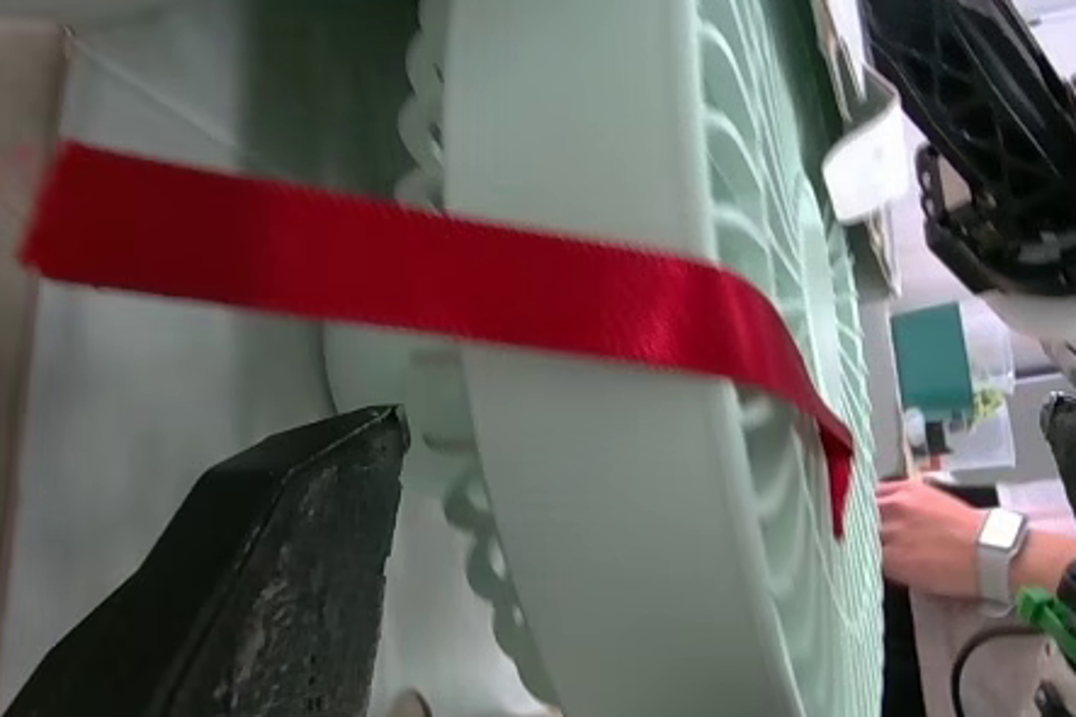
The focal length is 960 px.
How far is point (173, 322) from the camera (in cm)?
11.1
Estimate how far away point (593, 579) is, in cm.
7.9
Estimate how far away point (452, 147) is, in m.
0.08
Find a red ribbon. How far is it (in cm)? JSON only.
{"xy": [125, 222], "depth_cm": 7.3}
